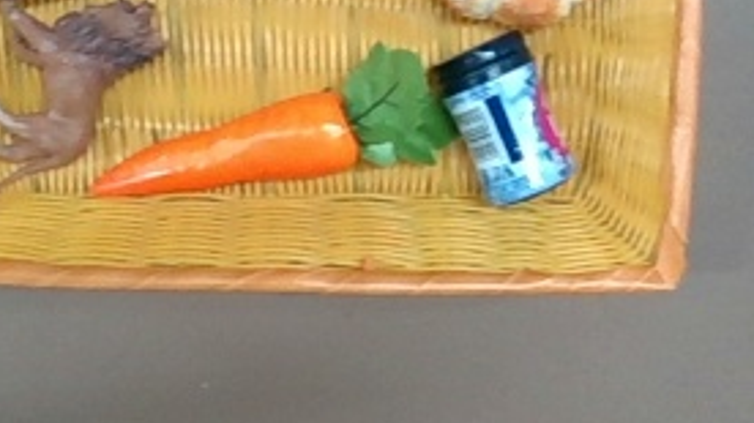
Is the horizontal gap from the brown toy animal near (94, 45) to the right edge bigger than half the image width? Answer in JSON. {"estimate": "yes"}
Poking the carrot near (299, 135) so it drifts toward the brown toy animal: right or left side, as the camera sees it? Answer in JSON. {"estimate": "right"}
